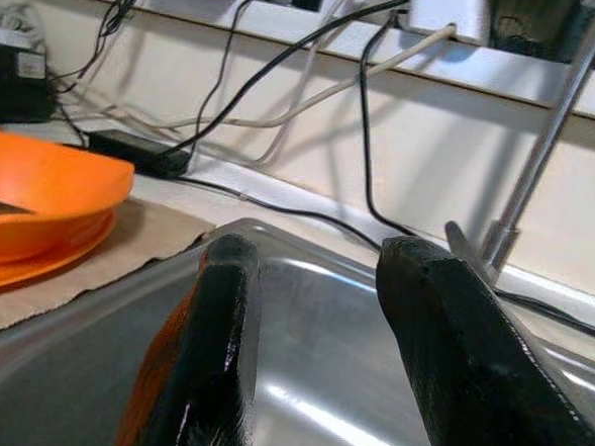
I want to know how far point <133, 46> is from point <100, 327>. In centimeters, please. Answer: Approx. 47.7 cm.
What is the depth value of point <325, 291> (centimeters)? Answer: Approx. 42.4 cm.
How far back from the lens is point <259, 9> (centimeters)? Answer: Approx. 46.9 cm.
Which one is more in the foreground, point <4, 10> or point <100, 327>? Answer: Point <100, 327>.
